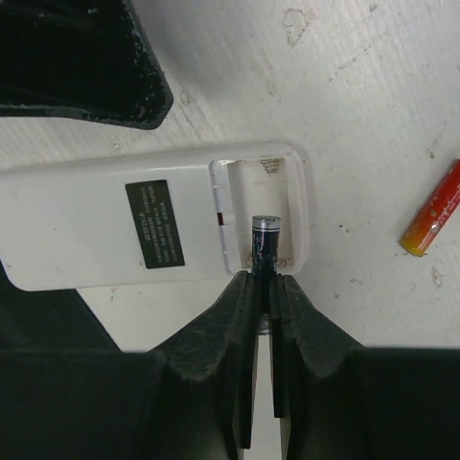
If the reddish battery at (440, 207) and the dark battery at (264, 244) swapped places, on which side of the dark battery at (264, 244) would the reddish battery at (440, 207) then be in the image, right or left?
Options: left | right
left
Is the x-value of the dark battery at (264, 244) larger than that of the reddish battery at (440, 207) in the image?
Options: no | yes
no
